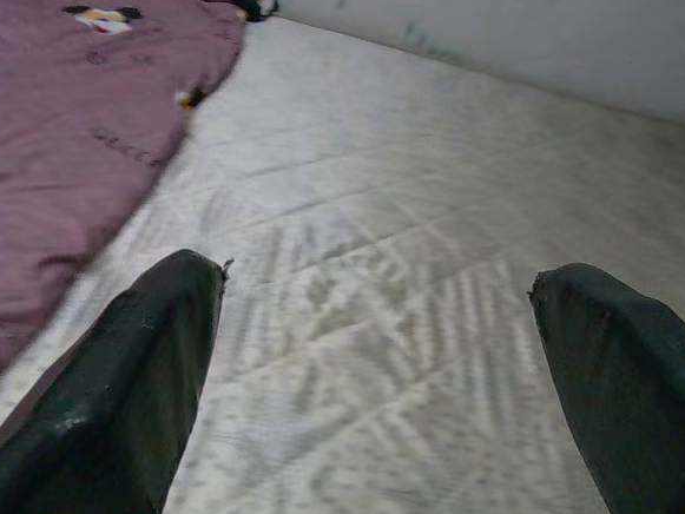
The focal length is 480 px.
| nearer item, the point at [89, 71] vs the point at [429, 295] | The point at [429, 295]. |
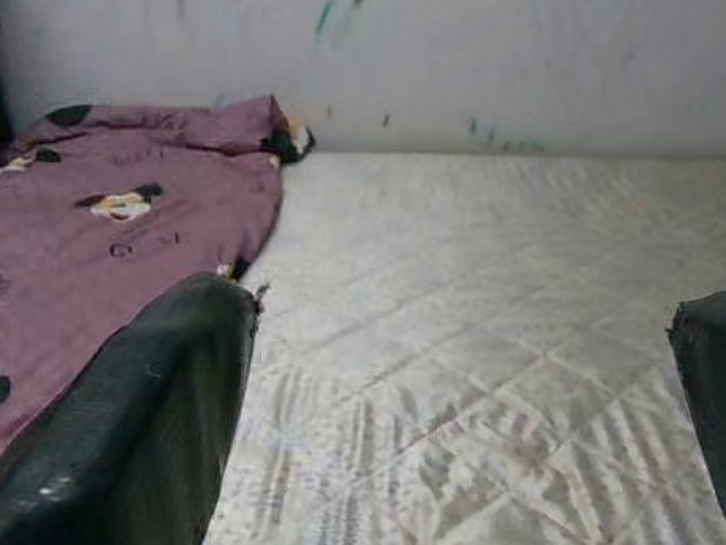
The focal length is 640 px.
| nearer item, the point at [659, 399] vs the point at [82, 274] | The point at [659, 399]. |
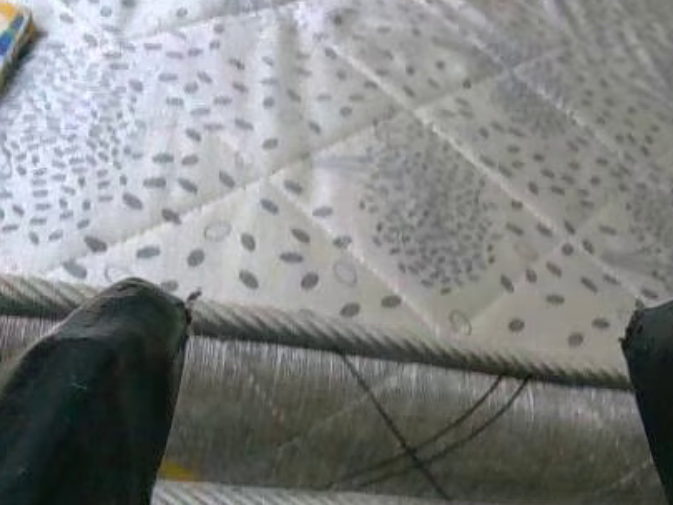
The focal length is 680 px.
| nearer item, the point at [564, 480] vs the point at [281, 58] | The point at [564, 480]. |
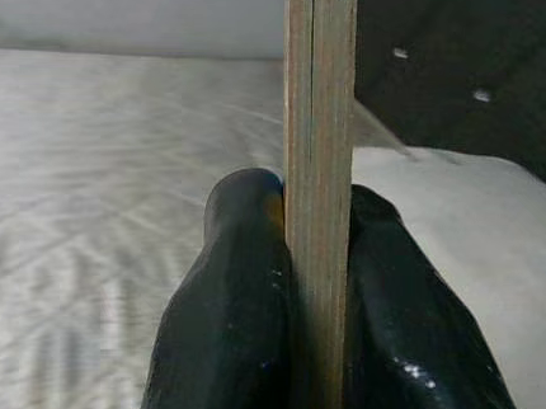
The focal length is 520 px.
| nearer item, the point at [544, 335] vs the point at [525, 247] | The point at [544, 335]. |
